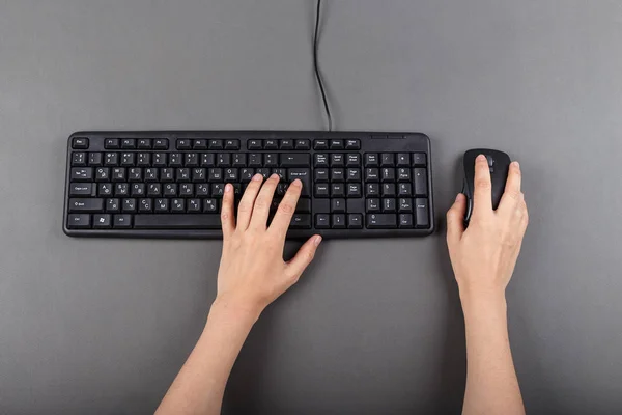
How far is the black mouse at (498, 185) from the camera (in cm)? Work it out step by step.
Edges: (467, 150), (465, 228)
Physical span ≈ 11.7 cm
Apparent span = √((467 − 465)² + (228 − 150)²) = 78 px
Focal length ≈ 450 px
Distance from the camera = focal length × physical span ÷ apparent span = 450 × 11.7 ÷ 78 = 67.5 cm
